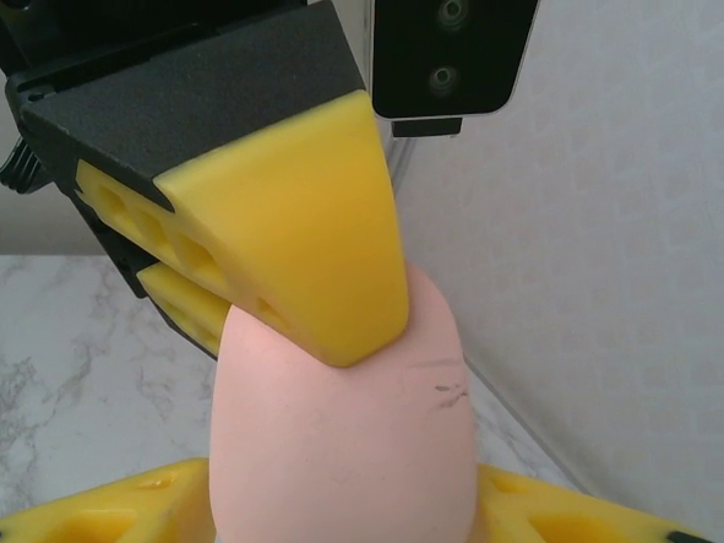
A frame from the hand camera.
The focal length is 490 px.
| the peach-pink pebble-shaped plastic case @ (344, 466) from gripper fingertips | 2.4 cm |
